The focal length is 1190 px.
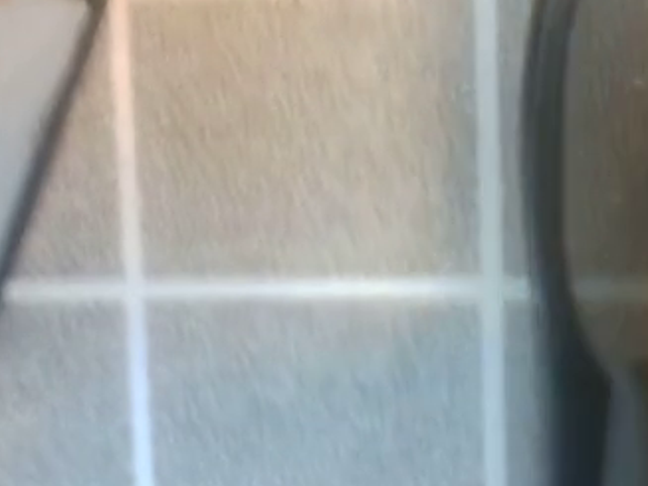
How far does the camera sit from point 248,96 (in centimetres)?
16.0

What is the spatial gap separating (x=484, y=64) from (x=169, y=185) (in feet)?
0.150

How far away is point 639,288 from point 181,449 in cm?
6.6

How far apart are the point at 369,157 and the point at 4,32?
0.157ft

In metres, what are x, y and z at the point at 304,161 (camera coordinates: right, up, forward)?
(-0.003, 0.011, 0.159)

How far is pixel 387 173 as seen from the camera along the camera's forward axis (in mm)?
157

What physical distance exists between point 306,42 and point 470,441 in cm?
5.7

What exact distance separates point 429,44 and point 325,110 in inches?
0.64

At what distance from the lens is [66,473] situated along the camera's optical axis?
171 millimetres

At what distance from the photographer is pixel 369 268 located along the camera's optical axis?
0.521ft

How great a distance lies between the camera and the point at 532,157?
0.498ft

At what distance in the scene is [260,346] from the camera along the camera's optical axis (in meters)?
0.163

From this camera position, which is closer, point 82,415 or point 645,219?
point 645,219

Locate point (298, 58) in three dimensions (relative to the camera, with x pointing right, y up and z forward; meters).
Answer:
(-0.003, 0.025, 0.158)

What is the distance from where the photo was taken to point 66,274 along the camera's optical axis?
0.547 ft

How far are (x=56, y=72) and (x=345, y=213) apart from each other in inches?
1.66

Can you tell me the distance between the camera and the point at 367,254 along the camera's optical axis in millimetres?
159

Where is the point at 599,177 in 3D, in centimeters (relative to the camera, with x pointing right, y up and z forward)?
(3.5, 0.8, 15.0)

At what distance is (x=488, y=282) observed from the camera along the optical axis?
15.5 cm
